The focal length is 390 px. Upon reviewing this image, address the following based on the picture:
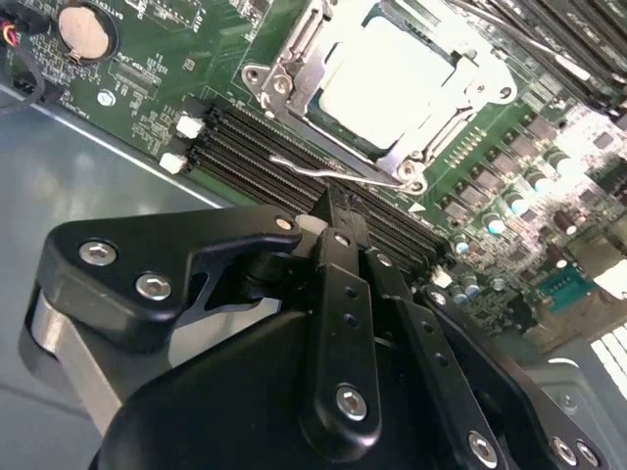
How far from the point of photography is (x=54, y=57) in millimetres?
168

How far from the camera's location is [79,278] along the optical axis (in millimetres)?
64

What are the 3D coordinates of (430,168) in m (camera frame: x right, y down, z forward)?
(0.058, -0.031, 0.188)

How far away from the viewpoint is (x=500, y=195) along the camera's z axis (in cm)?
19.4

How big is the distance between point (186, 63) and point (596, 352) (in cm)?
24.0

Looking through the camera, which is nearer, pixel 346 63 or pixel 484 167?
pixel 346 63

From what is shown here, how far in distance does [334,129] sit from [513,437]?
136 millimetres

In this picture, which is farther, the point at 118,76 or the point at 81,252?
the point at 118,76

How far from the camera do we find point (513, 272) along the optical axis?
0.727ft

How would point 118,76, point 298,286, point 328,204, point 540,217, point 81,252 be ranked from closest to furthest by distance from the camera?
1. point 81,252
2. point 298,286
3. point 328,204
4. point 118,76
5. point 540,217

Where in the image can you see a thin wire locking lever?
(338, 173)

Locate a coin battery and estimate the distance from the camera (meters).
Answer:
(80, 29), 0.156 meters

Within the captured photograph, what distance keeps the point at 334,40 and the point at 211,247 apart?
107 millimetres

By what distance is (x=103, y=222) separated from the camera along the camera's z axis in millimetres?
77

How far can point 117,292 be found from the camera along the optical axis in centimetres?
6.5

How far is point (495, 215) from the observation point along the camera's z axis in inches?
7.76

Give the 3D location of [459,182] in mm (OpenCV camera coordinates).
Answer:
(73, -25, 191)

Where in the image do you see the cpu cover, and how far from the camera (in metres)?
[294,92], 0.166 metres

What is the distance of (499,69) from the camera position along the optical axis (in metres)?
0.159

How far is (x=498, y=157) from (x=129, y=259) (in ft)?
0.532
